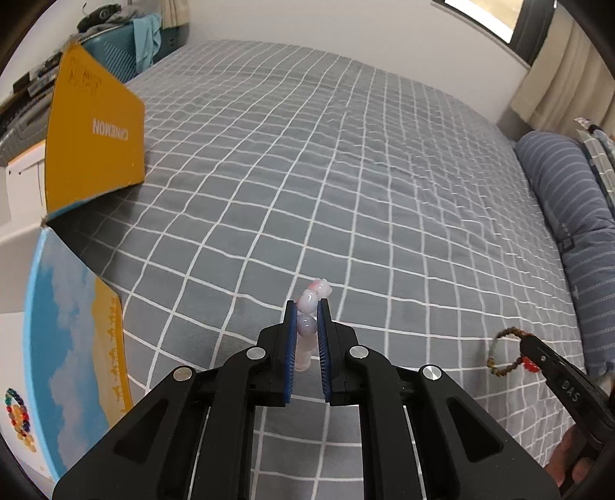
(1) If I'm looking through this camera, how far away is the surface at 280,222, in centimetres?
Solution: 25.9 centimetres or so.
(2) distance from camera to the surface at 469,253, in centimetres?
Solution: 30.0 centimetres, roughly.
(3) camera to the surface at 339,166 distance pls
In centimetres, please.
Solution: Maybe 34.6 centimetres.
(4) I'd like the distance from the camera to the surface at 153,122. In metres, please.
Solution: The camera is 0.354 metres from the surface at 153,122.
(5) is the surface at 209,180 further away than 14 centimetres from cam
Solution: Yes.
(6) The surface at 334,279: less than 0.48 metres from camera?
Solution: Yes.
